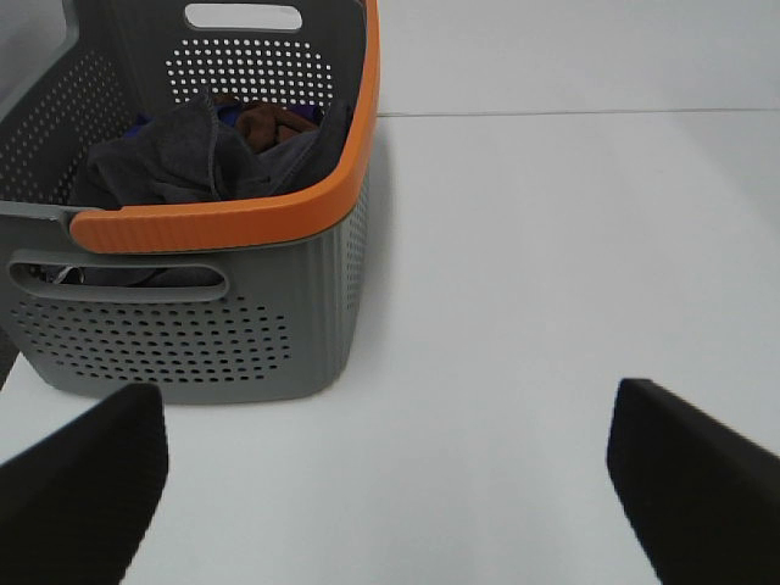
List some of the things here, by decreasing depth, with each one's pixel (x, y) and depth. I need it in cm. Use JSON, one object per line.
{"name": "blue cloth", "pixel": [313, 113], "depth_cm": 63.7}
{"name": "brown cloth", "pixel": [263, 126], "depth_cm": 57.7}
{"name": "blue cloth", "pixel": [228, 113], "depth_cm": 57.6}
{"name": "dark gray cloth", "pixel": [184, 155], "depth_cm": 47.3}
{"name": "gray plastic laundry basket", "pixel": [280, 323], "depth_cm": 37.6}

